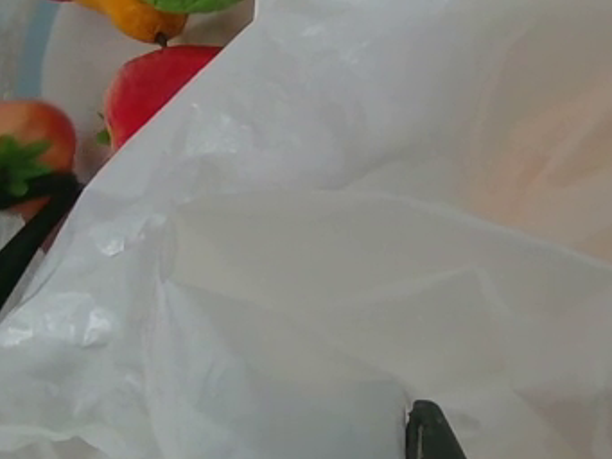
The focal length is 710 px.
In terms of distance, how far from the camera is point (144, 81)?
30.8 cm

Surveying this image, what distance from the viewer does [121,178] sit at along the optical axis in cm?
21.6

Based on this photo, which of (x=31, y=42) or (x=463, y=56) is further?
(x=31, y=42)

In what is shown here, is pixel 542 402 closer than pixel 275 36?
Yes

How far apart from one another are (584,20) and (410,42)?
5.1 centimetres

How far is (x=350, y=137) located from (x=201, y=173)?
0.04 m

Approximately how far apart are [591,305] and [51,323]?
15.0 centimetres

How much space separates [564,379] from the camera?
0.18m

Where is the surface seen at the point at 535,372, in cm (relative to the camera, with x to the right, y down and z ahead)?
(6.1, 3.8, 18.3)

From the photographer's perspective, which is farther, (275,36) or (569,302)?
(275,36)

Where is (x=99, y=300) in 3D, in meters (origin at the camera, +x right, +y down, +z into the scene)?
(-0.056, 0.019, 0.203)

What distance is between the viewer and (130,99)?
309 mm

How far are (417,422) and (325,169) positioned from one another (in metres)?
0.13

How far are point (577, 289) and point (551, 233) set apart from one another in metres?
0.02

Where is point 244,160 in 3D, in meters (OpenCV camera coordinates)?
(-0.017, -0.020, 0.207)

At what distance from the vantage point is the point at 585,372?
18.1 centimetres

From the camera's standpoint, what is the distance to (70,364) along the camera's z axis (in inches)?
7.99

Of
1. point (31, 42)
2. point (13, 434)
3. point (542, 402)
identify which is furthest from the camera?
point (31, 42)

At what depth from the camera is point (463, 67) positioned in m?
0.21

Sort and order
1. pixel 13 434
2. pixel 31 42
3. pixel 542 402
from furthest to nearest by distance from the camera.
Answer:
pixel 31 42, pixel 13 434, pixel 542 402

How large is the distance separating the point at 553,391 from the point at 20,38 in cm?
46.9

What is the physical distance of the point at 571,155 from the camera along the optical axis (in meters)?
0.20

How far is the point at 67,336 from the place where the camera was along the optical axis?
205mm
